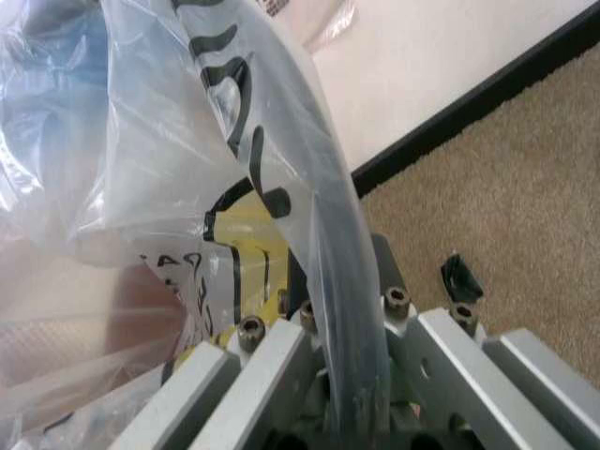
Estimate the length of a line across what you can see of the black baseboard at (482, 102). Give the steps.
True span ≈ 4.3 cm
Edge pixels: (473, 89), (489, 112)
Span in pixels = √((489 - 473)² + (112 - 89)²) = 28 px
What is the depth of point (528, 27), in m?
0.400
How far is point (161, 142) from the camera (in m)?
0.132
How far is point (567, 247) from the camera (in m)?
0.357
